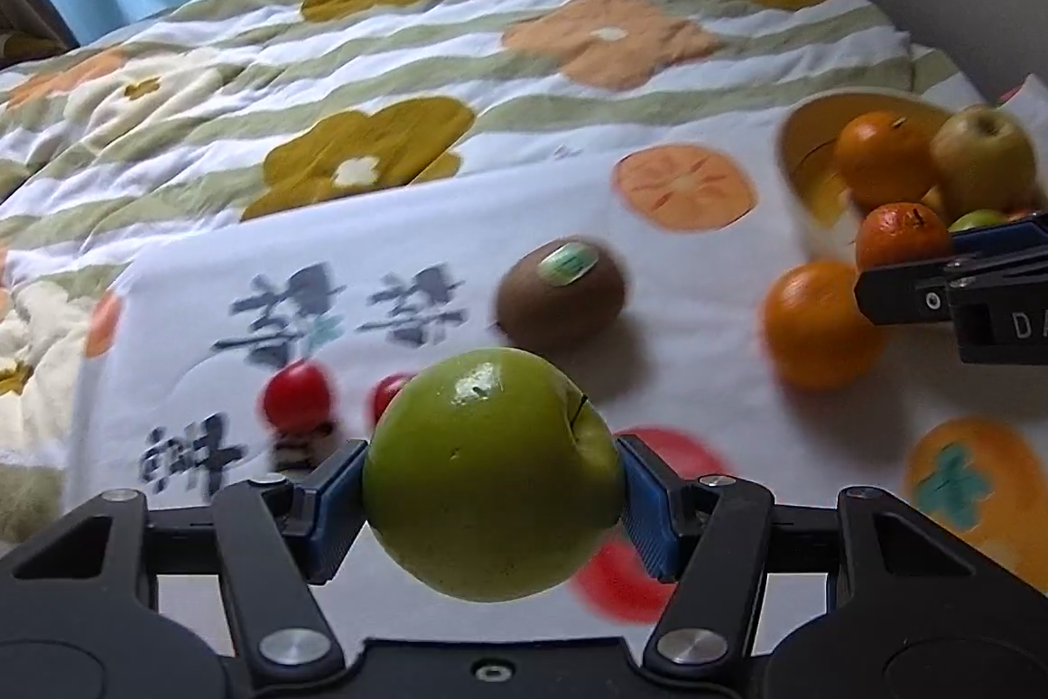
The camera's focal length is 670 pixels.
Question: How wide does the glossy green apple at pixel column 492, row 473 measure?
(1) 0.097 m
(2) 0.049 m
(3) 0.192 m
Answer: 2

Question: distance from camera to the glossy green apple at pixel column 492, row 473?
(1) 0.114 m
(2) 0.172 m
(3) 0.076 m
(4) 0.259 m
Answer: 1

